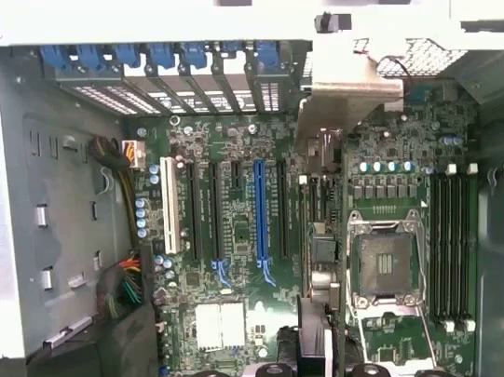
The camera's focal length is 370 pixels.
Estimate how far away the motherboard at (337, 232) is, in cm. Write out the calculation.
Physical size ≈ 31.3 cm
Opposite edges: (139, 237), (474, 229)
Apparent size = sqrt((474 - 139)^2 + (237 - 229)^2) = 335 px
Distance from the camera = focal length * physical size / apparent size = 370 * 31.3 / 335 = 34.6 cm
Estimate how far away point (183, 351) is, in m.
0.348
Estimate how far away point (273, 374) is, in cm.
10.4
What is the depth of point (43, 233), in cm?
21.8
